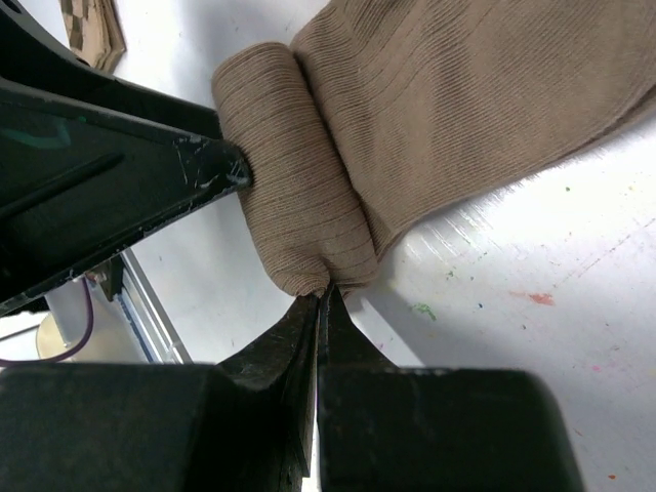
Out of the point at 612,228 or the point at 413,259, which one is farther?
the point at 413,259

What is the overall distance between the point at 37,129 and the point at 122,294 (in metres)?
0.341

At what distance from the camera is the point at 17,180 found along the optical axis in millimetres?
112

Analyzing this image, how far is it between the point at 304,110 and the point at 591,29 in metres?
0.078

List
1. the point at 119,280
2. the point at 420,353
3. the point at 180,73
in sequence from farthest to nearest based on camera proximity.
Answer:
1. the point at 119,280
2. the point at 180,73
3. the point at 420,353

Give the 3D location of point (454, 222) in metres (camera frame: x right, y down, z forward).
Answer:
(0.036, -0.006, 0.121)

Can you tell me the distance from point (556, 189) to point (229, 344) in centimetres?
21.6

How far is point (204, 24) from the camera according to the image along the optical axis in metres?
0.191

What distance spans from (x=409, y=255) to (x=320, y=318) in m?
0.043

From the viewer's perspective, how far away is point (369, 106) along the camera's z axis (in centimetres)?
12.6

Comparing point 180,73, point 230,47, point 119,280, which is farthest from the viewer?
point 119,280

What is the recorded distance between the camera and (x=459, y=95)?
10.1cm

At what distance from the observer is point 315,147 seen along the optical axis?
0.128 meters

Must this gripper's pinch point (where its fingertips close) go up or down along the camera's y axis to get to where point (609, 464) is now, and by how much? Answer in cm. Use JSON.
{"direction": "down", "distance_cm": 4.0}

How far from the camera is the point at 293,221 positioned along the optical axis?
128 mm

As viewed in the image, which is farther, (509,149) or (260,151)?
(260,151)

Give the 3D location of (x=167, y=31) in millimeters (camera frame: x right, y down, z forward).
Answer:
(-93, -117, 219)

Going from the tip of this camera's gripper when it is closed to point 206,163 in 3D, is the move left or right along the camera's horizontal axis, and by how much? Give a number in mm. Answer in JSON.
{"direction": "left", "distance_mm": 33}

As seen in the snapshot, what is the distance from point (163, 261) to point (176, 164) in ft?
0.694

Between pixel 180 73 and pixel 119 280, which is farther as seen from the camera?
pixel 119 280

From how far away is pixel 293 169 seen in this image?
12.6cm

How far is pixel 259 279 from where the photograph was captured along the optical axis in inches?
8.34

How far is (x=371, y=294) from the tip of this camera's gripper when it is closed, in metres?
0.020

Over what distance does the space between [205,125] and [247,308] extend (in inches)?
4.12

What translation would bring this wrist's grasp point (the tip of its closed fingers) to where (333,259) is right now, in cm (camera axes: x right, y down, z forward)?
(0.4, -1.3, -1.7)

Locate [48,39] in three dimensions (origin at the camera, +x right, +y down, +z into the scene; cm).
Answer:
(-11.8, -8.4, 16.4)

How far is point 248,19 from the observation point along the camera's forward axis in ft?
0.549
